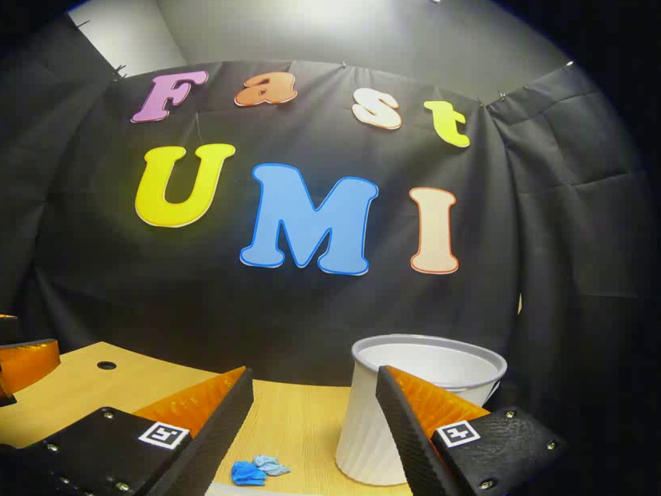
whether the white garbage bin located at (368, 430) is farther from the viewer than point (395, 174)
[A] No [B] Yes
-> A
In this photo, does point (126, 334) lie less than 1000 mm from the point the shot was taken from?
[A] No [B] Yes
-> B
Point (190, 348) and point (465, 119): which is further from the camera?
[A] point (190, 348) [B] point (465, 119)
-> B
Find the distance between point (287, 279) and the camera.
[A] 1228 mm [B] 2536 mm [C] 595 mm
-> C
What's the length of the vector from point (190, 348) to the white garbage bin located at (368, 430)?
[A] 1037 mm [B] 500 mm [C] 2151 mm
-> B
